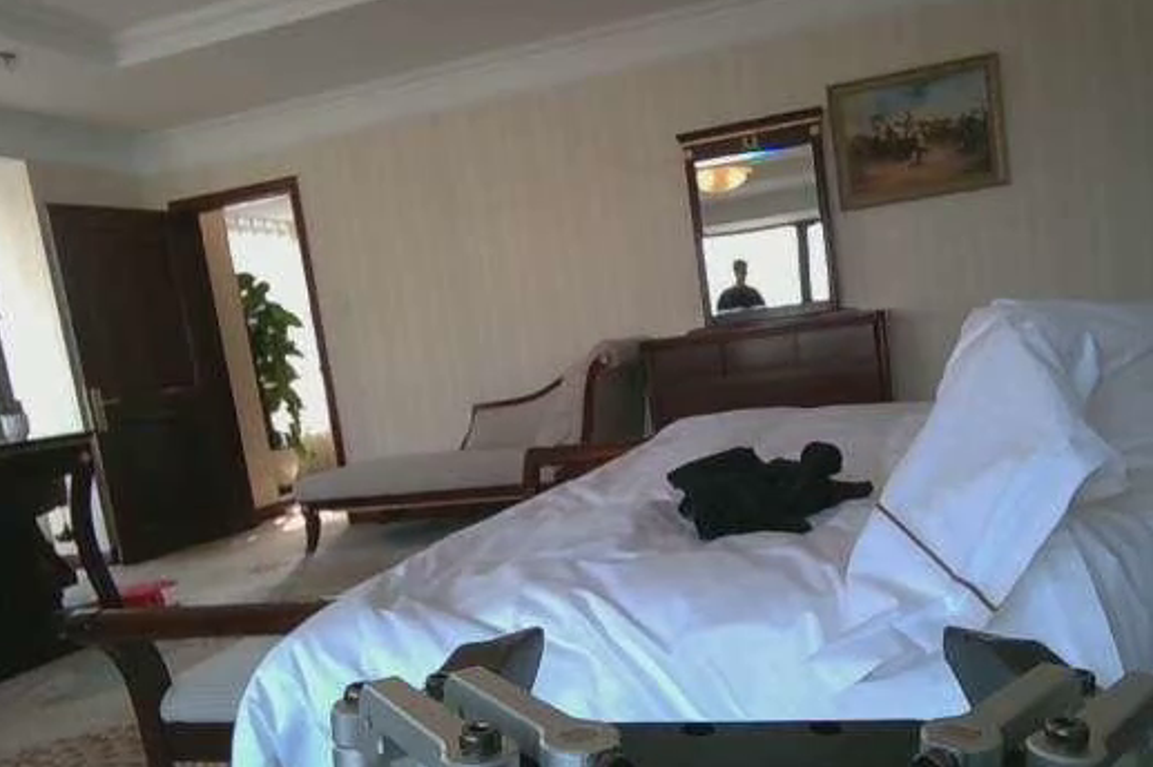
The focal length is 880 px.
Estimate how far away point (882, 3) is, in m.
4.123
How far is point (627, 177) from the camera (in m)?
4.562
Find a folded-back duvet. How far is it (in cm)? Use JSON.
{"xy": [986, 480], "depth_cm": 80.6}
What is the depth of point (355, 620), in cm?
104.8
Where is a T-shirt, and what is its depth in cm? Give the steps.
Position in the image: (752, 493)
Opposite edges: (680, 496), (871, 481)
Span in the image = √((871 − 680)² + (496 − 481)²) = 192 px
True span ≈ 29.9 cm
Depth = focal length × true span / span in the image = 880 × 29.9 / 192 = 137.0 cm
